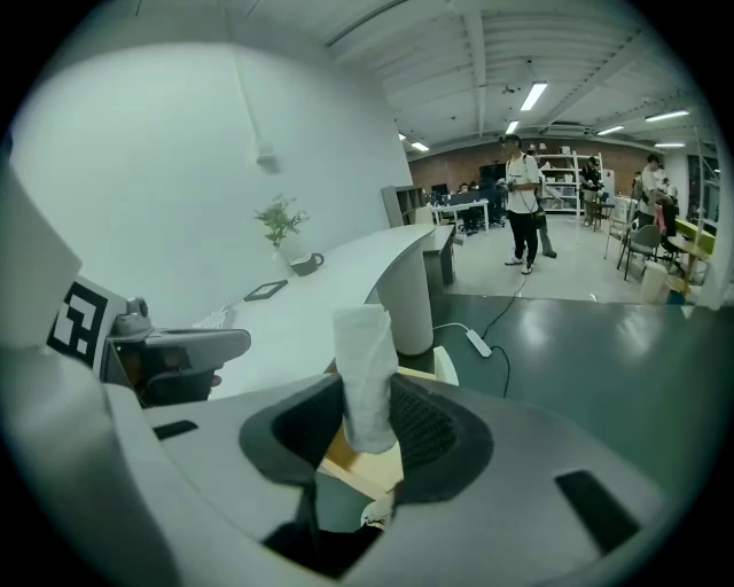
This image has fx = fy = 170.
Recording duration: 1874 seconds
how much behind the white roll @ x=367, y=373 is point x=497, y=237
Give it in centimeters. 280.2 cm
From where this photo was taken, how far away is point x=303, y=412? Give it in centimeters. 6.8 cm
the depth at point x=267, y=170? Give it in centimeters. 64.6 cm
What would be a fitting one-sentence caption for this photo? A gripper holds a white object in a bright indoor space with people in the background.
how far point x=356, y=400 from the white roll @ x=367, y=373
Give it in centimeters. 2.1 cm
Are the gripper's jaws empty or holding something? Holding something
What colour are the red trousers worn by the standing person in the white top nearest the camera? Black
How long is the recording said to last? 1874 seconds
